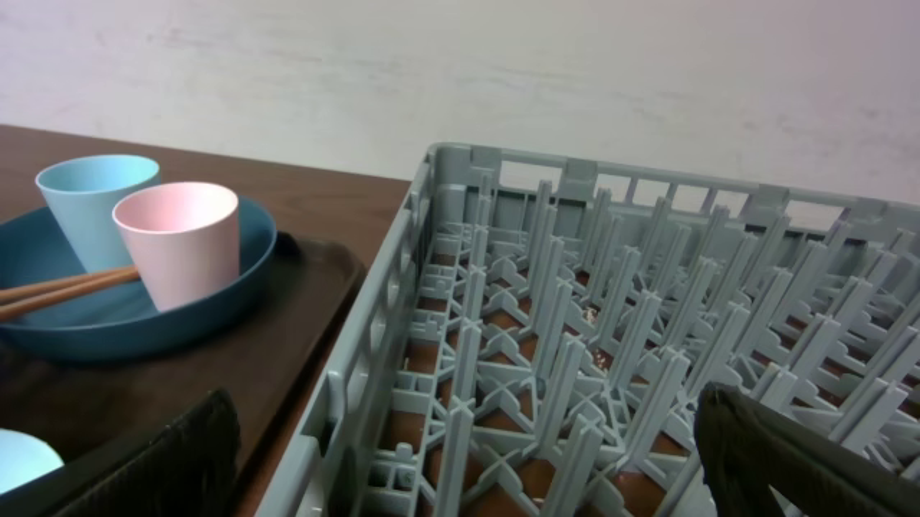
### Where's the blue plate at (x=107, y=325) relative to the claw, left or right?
left

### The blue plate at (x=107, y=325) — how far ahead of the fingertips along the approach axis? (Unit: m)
about 0.153 m

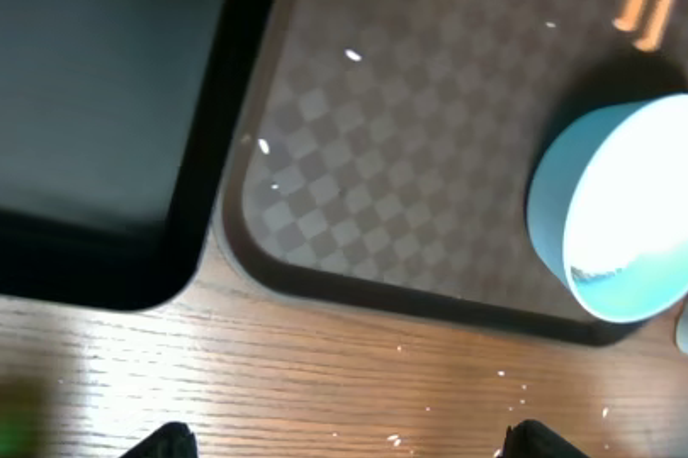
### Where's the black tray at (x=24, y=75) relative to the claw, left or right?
left

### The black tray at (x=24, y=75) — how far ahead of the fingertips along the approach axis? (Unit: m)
about 0.138 m

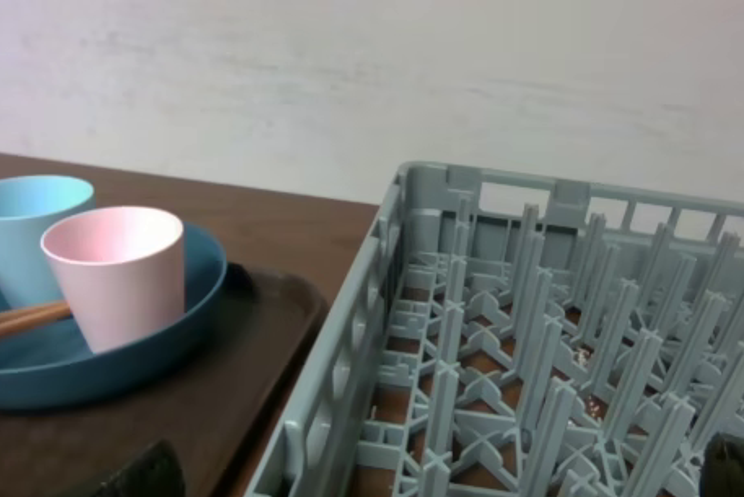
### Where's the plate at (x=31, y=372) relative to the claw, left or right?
left

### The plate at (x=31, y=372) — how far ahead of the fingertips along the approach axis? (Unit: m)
about 0.153 m

